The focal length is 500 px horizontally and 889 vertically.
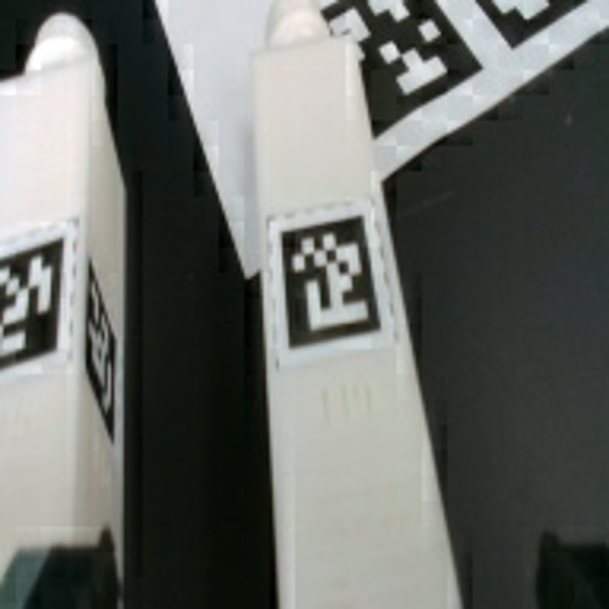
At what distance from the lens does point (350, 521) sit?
0.300ft

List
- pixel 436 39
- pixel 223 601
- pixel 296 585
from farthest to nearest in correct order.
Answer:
pixel 436 39 → pixel 223 601 → pixel 296 585

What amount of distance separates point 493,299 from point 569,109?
2.39 inches

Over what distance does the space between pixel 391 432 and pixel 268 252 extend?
3.8 centimetres

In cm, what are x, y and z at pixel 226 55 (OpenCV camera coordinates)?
(-3.1, -5.5, 19.8)

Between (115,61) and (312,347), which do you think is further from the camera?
(115,61)

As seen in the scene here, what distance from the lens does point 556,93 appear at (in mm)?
181

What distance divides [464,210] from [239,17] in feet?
0.336

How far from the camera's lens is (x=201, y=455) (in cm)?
13.3

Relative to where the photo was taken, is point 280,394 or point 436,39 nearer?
point 280,394

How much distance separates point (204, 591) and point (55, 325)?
0.048 meters

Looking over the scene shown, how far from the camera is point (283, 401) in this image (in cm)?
10.2

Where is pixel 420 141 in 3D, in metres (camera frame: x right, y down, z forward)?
(0.040, -0.032, 0.174)

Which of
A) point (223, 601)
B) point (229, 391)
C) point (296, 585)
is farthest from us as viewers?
point (229, 391)

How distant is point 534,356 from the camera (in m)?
0.140

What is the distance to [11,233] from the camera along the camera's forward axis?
0.119 meters

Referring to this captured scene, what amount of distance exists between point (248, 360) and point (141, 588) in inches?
1.75

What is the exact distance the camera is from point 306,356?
0.346 feet

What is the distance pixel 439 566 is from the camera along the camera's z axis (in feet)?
0.287

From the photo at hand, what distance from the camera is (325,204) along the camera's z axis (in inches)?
4.81

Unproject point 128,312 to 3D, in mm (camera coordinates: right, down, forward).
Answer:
(-54, 1, 152)

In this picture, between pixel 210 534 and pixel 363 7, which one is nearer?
pixel 210 534
